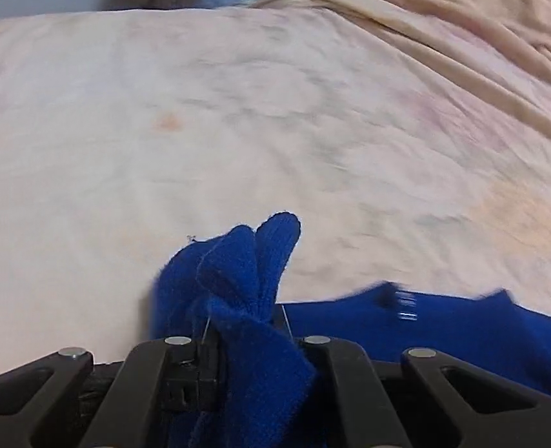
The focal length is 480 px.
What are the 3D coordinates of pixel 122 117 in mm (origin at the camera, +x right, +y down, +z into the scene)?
(-122, -85, 365)

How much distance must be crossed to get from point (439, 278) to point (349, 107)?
18.7 centimetres

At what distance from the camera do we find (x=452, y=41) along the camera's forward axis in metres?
0.499

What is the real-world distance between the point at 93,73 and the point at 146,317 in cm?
25.6

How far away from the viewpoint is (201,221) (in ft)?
1.020

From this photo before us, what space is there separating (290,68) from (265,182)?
0.166 meters

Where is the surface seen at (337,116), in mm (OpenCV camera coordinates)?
(54, -93, 411)

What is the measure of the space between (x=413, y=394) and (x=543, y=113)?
46.3 cm

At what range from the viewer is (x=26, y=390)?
7.7 centimetres

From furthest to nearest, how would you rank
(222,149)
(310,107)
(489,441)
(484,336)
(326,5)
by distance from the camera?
(326,5) → (310,107) → (222,149) → (484,336) → (489,441)

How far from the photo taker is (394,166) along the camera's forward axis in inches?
14.93

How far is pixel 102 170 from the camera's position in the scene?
32.6cm

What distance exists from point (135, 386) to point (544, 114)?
1.631 feet

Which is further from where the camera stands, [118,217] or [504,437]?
[118,217]

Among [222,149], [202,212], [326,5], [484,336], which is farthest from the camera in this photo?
[326,5]

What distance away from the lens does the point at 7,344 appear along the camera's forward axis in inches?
9.07

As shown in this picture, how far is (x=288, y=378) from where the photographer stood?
0.294 ft

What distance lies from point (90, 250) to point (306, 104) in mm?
231

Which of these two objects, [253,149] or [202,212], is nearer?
[202,212]

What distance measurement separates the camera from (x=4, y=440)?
0.060 metres

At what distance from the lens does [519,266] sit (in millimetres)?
326

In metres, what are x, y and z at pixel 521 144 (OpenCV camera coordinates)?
(0.245, -0.076, 0.427)

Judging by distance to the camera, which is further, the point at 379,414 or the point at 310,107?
the point at 310,107
